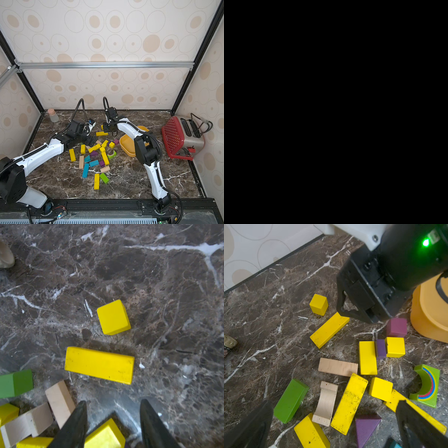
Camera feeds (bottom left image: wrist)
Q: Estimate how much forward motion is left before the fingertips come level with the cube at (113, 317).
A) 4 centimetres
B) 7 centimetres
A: B)
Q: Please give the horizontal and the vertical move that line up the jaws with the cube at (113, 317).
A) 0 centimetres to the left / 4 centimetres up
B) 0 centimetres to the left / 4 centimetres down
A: A)
